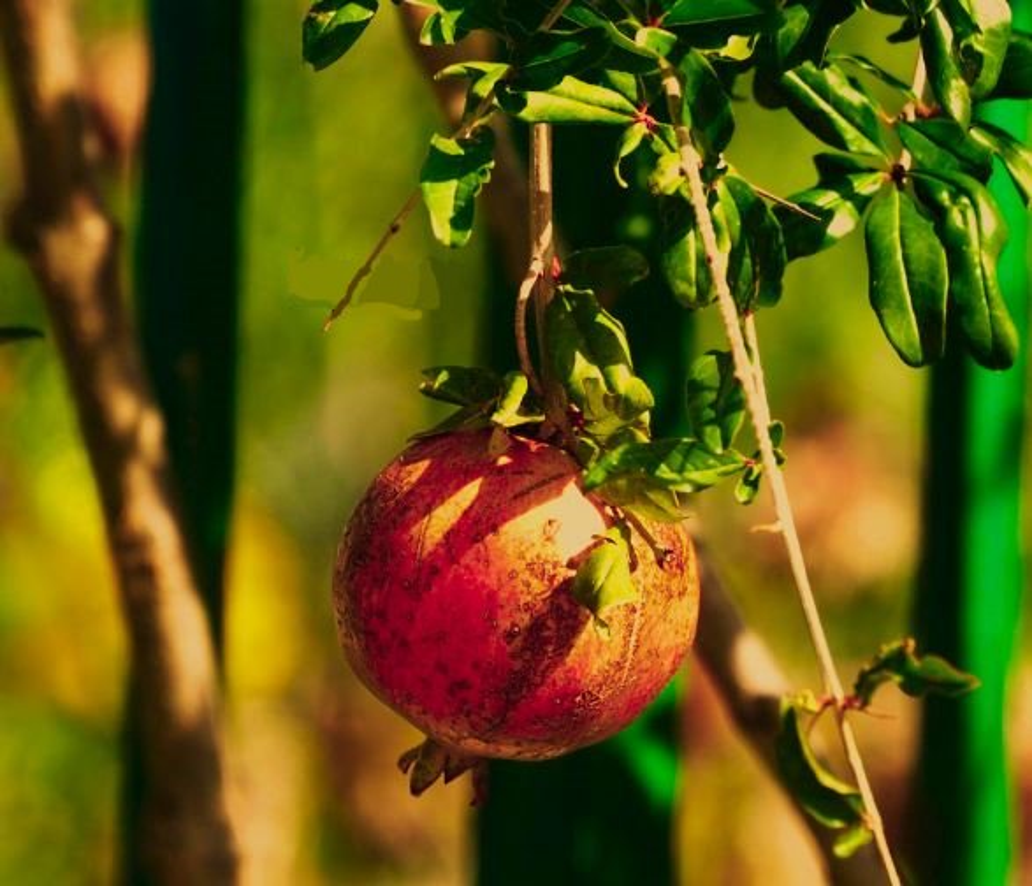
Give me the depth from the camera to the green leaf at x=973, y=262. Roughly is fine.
0.65 m
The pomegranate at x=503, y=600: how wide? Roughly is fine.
0.08 m
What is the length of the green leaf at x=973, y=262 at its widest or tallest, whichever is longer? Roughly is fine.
0.04 m
